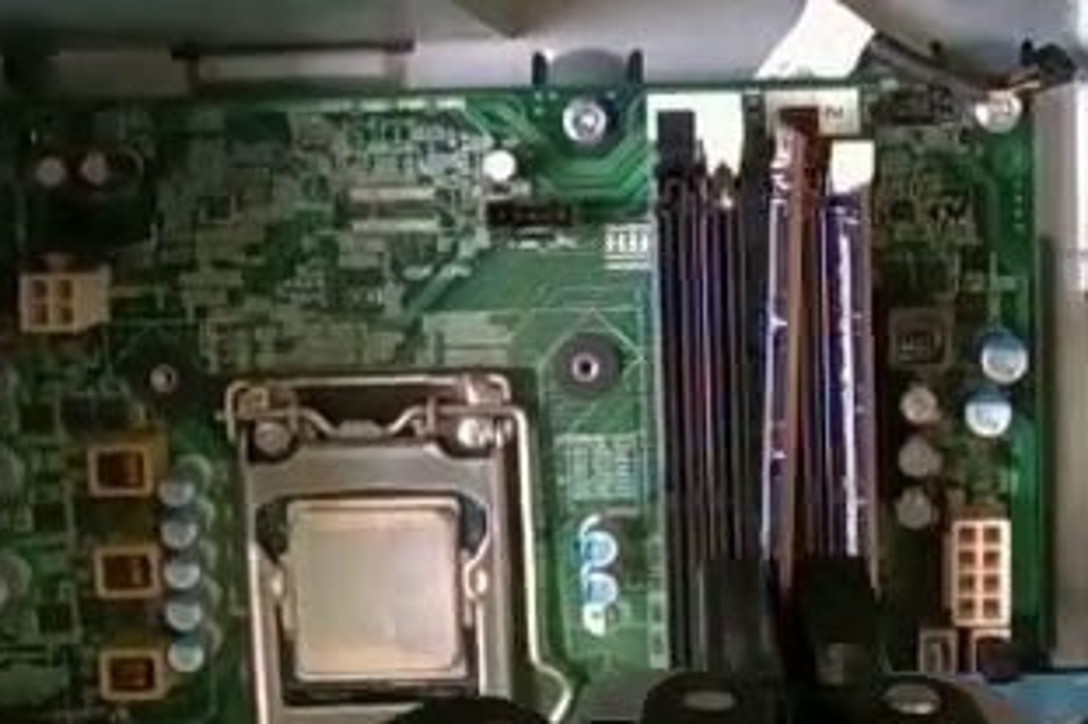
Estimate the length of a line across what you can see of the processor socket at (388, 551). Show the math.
Physical size ≈ 5.0 cm
Opposite edges: (250, 566), (532, 537)
Apparent size = sqrt((532 - 250)^2 + (566 - 537)^2) = 283 px
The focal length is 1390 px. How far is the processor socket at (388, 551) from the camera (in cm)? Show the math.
Depth = focal length * physical size / apparent size = 1390 * 5.0 / 283 = 24.6 cm
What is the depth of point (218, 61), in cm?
24.5
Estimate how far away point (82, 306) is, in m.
0.241
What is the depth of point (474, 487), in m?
0.243
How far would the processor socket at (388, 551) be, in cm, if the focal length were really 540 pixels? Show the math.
Depth = focal length * physical size / apparent size = 540 * 5.0 / 283 = 9.5 cm
